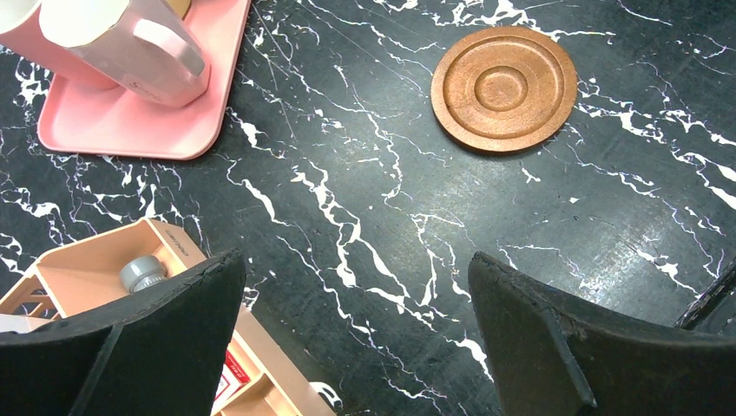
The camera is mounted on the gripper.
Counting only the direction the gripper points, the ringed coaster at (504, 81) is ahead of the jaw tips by 7.4 inches.
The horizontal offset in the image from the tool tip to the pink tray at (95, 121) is 11.0 inches left.
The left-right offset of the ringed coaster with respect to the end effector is 4.6 inches right.
